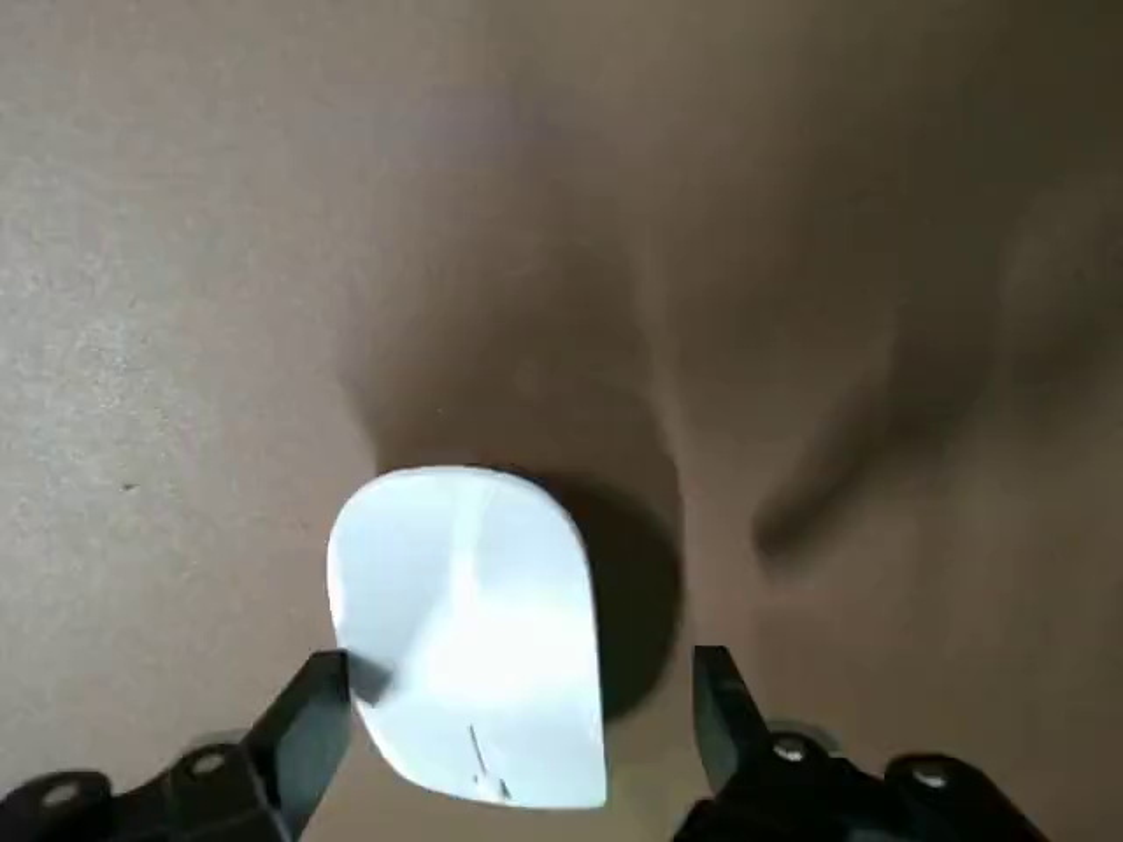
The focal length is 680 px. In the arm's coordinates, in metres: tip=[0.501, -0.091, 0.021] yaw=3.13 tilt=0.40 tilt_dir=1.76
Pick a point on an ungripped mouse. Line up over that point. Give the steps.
Ungripped mouse: pixel (467, 604)
Spot straight below the gripper: (526, 661)
Error right in the picture ≈ -0.011 m
Error up in the picture ≈ 0.023 m
Picture right, in the arm's axes = (cos(yaw), sin(yaw)) = (cos(3.13), sin(3.13)) = (-1.000, 0.012)
Picture up, in the arm's axes = (-sin(yaw), cos(yaw)) = (-0.012, -1.000)
Move = error right × picture right + error up × picture up = -0.011 × (-1.000, 0.012) + 0.023 × (-0.012, -1.000) = (0.011, -0.023) m
Goal = tip + move = (0.501, -0.091) + (0.011, -0.023) = (0.512, -0.114) m
Distance to move = √(0.011² + (-0.023)²) = 0.025 m
Already lined up (within 0.02 m)? 0.025 ≥ 0.02, so no
